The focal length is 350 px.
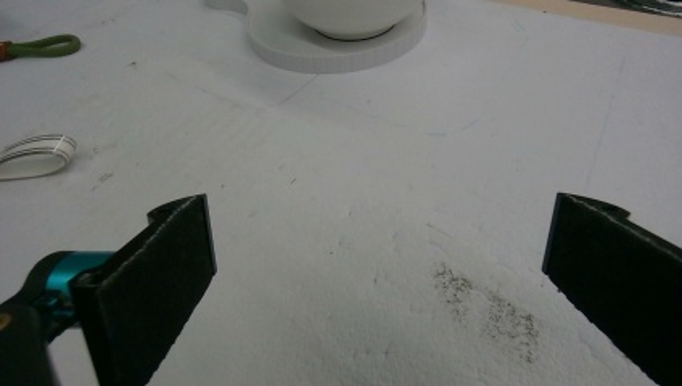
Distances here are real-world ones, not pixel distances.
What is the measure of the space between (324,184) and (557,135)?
0.15m

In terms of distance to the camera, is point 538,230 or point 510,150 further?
point 510,150

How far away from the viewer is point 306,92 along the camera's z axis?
0.27m

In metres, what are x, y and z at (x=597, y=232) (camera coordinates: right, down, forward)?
(0.055, 0.008, 0.074)

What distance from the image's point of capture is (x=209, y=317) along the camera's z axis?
6.45 inches

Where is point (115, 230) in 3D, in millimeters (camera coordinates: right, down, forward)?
(-130, 21, 201)

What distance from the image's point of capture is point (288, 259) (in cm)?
18.0

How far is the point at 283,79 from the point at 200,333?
0.20m

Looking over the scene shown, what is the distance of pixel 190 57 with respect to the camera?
31.9 centimetres

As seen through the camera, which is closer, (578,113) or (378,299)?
(378,299)

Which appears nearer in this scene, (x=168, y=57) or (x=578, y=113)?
(x=578, y=113)

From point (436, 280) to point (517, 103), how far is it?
147 millimetres

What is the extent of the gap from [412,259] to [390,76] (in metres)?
0.16

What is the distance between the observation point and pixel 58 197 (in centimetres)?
22.3

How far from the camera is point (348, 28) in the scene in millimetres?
265

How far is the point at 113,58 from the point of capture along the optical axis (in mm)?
331

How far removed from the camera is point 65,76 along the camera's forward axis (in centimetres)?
31.8
